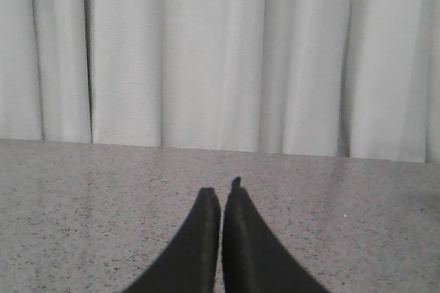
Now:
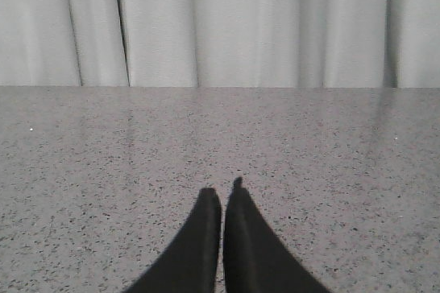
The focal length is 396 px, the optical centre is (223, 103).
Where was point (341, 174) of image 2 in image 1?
hidden
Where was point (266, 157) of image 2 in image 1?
hidden
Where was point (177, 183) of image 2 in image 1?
[132, 259]
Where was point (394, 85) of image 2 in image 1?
[347, 155]
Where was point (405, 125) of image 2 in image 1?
[354, 200]
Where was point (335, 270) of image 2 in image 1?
out of view
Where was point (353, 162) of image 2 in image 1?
[304, 239]
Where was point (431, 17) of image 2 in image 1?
[380, 94]
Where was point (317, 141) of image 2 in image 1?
[272, 214]
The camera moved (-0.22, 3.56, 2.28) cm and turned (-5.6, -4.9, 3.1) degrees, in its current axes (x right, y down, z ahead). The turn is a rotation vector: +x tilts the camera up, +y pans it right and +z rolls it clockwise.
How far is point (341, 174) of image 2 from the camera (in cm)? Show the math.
Same point in image 1: hidden, so can't triangulate
Depth ≈ 36.0 cm
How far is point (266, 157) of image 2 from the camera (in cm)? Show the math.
Same point in image 1: hidden, so can't triangulate
Depth ≈ 39.0 cm
